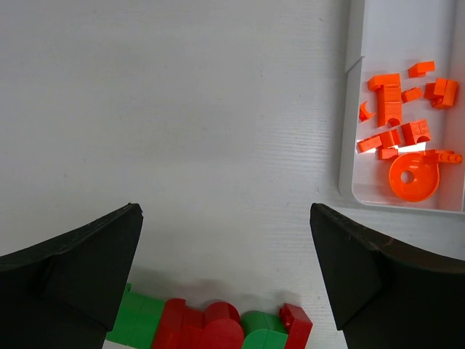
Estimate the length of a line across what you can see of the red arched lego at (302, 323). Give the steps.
Physical size ≈ 2.5 cm
Edges: (285, 327), (312, 322)
Apparent size = √((312 − 285)² + (327 − 322)²) = 27 px
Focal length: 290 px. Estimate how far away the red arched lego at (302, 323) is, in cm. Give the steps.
Depth = focal length × physical size / apparent size = 290 × 2.5 / 27 = 26.9 cm
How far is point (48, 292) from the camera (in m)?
0.08
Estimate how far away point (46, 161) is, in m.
0.30
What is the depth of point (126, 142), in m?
0.29
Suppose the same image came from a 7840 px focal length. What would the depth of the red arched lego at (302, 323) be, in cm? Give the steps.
Depth = focal length × physical size / apparent size = 7840 × 2.5 / 27 = 725.9 cm
